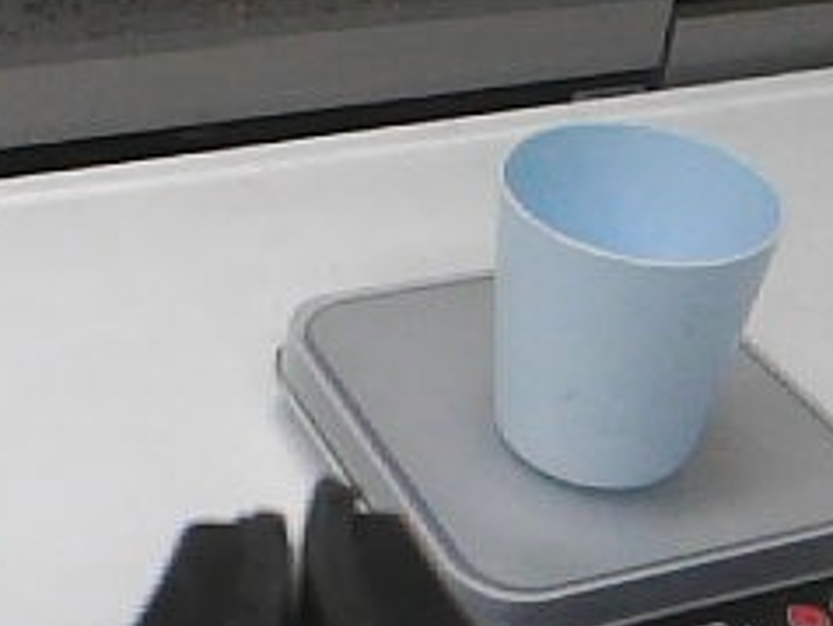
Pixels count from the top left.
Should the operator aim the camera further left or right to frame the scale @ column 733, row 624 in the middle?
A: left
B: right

B: right

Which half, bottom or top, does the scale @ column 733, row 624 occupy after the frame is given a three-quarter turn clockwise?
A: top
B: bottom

A: top

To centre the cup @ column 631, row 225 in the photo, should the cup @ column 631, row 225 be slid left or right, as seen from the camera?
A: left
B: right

A: left

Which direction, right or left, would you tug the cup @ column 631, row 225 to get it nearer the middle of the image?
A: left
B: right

A: left

